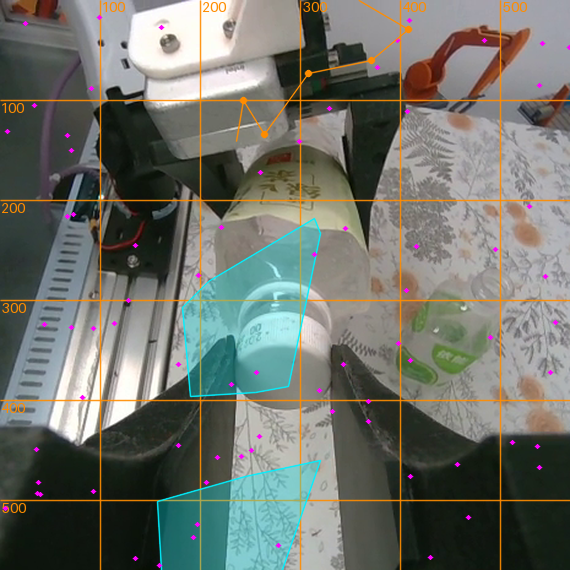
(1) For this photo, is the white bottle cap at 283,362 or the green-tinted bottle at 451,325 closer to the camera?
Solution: the white bottle cap
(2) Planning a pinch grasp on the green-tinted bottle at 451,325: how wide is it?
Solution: 2.6 inches
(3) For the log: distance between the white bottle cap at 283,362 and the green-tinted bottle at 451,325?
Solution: 11.3 inches
